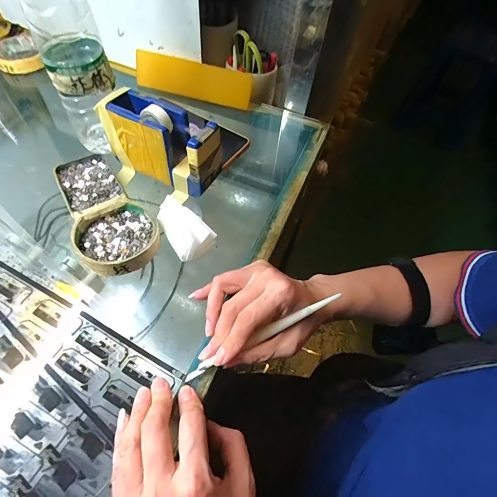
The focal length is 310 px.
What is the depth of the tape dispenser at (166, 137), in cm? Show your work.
Opposite edges: (94, 109), (222, 159)
Physical size ~ 15.9 cm
Apparent size = sqrt((222 - 94)**2 + (159 - 109)**2) = 137 px
Distance = focal length * physical size / apparent size = 310 * 15.9 / 137 = 36.0 cm
